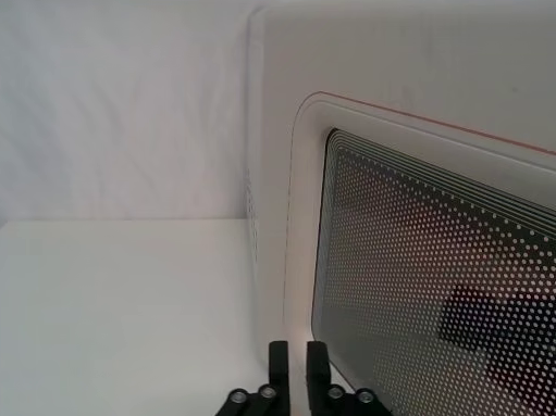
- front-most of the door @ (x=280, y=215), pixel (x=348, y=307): Pixel (x=348, y=307)
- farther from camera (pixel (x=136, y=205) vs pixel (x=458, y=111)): Pixel (x=136, y=205)
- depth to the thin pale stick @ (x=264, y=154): No thin pale stick visible
